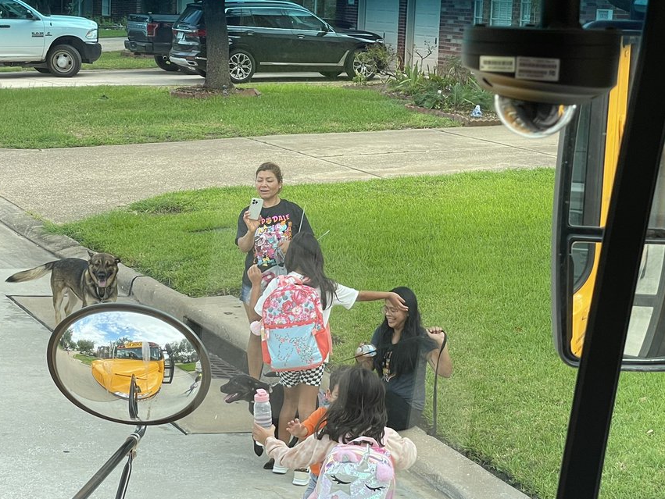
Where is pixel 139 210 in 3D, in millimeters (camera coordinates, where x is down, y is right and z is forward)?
(-412, -2040, 11863)

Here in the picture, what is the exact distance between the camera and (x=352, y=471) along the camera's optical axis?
4033mm

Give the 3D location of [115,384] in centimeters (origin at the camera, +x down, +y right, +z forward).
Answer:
(24, -39, 201)

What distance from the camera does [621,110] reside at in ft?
7.30

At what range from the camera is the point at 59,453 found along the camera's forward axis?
5.94 meters

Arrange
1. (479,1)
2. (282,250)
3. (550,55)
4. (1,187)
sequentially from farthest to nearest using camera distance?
(1,187) > (282,250) > (479,1) > (550,55)

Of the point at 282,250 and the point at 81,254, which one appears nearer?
the point at 282,250

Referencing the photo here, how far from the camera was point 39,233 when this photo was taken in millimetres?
11258

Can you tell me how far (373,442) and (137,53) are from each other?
591cm

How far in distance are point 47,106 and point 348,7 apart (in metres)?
13.1

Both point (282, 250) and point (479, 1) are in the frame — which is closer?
point (479, 1)

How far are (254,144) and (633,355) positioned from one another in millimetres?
10441

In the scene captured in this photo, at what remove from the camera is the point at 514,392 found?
613 centimetres

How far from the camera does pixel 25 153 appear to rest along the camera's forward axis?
15.6 metres

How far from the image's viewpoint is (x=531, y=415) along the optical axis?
5947 millimetres

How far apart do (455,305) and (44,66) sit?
8.73 meters

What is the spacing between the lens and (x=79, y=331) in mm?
1973

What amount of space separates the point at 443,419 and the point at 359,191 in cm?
356

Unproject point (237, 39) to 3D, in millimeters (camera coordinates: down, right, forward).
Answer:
(-1129, -512, 6048)

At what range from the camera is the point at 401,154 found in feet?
28.0

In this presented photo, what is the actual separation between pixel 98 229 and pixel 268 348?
5.76 metres

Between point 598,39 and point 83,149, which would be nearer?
point 598,39

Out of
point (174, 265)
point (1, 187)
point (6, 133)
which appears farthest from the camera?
point (6, 133)
